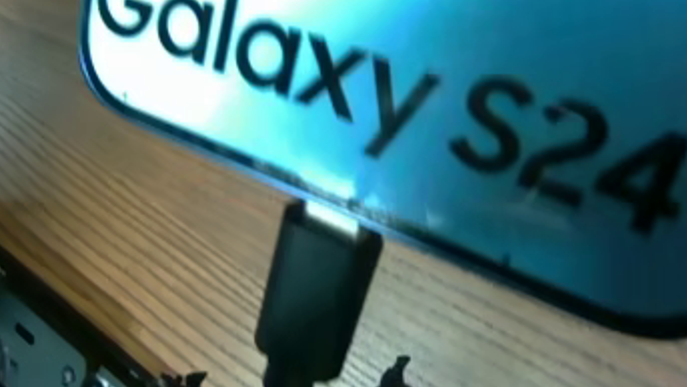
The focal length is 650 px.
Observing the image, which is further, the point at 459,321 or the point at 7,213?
the point at 7,213

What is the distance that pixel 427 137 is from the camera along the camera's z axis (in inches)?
2.44

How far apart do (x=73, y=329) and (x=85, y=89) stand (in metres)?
0.130

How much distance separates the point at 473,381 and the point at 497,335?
0.023 m

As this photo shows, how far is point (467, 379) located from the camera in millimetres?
279

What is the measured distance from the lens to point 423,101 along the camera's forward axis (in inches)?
2.42

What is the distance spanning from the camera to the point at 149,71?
0.072 m

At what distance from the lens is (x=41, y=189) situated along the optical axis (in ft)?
1.188

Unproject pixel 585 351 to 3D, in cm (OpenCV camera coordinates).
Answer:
(9.3, 6.1, 26.0)

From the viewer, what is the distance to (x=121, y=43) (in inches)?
2.85

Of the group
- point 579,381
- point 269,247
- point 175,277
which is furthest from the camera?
point 175,277

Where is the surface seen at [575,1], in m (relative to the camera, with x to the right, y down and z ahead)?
(0.019, -0.016, 0.055)

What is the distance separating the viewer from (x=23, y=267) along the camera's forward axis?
0.372 metres

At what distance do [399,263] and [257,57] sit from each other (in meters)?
0.225

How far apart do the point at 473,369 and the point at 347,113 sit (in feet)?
0.767

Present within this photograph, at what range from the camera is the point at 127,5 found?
0.233 ft

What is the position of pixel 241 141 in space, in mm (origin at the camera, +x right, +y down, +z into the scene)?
(-11, -6, 69)

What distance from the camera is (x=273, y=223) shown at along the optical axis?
305 mm

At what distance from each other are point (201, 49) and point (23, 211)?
347 mm

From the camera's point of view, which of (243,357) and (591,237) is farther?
(243,357)

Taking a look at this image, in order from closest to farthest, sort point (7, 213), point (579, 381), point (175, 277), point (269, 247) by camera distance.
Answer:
point (579, 381) → point (269, 247) → point (175, 277) → point (7, 213)

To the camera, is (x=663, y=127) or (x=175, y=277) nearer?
(x=663, y=127)
